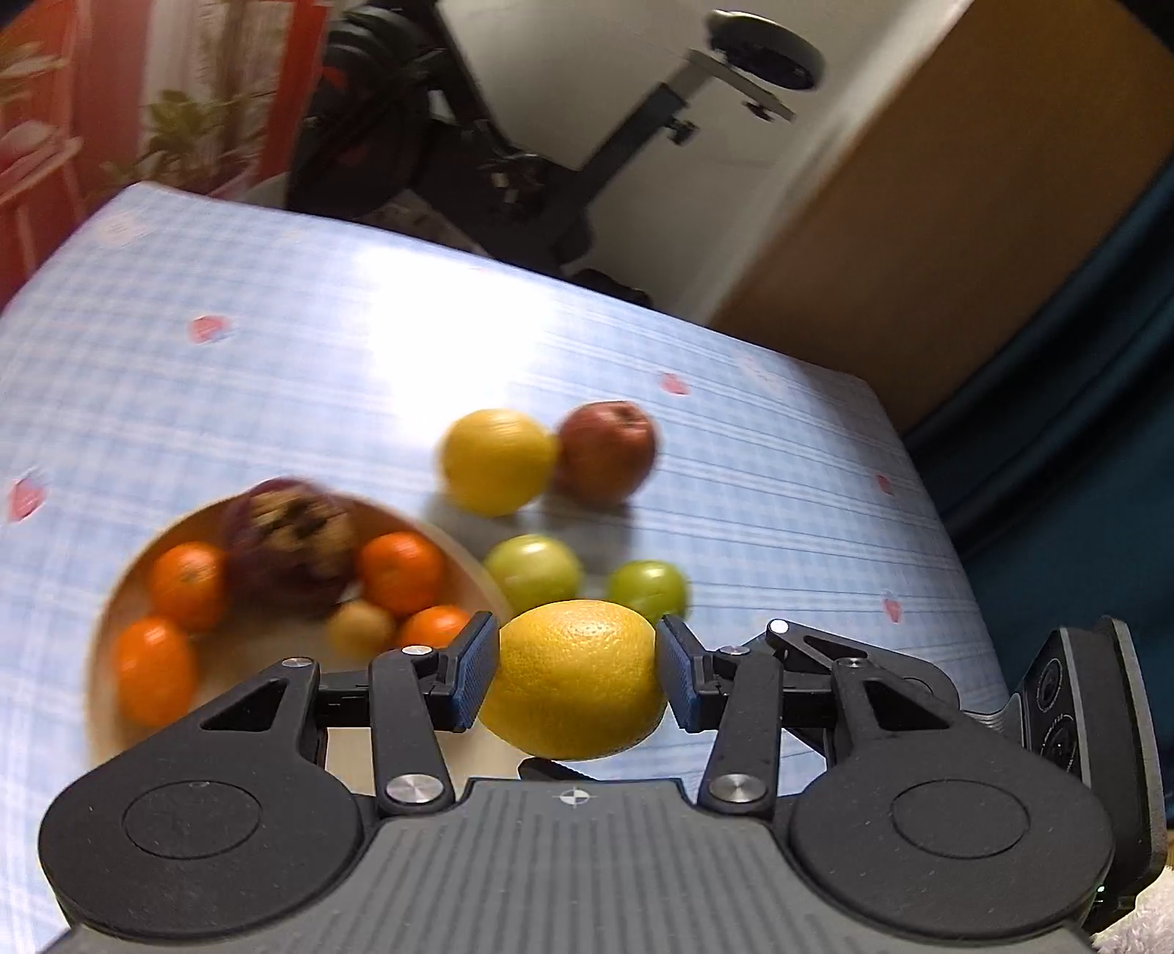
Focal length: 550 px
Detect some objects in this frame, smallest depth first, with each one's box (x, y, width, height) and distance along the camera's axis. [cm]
round wooden plate: [87, 498, 438, 296], 20.2 cm
small brown fruit: [326, 599, 69, 61], 20.8 cm
green lime: [606, 560, 83, 66], 26.6 cm
red apple: [555, 401, 102, 105], 29.6 cm
black exercise bike: [287, 0, 537, 275], 81.9 cm

